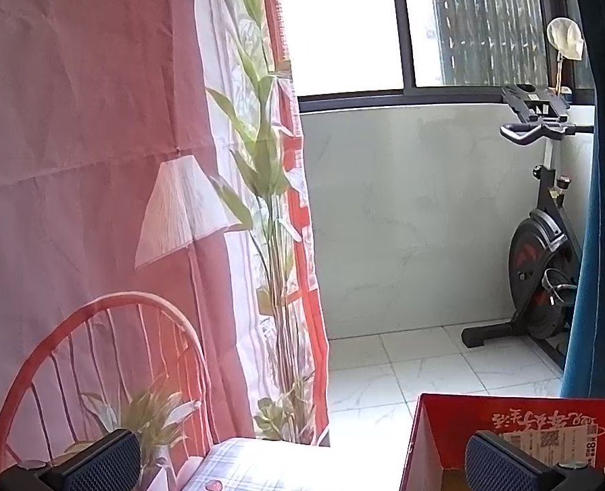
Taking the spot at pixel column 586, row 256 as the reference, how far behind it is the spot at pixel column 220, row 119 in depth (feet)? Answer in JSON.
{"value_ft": 0.6}
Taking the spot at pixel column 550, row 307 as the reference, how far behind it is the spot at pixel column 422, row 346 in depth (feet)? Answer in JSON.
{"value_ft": 1.3}
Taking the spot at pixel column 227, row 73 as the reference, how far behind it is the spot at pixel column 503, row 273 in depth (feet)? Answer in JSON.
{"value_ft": 4.6}
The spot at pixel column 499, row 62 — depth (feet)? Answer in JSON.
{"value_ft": 7.0}
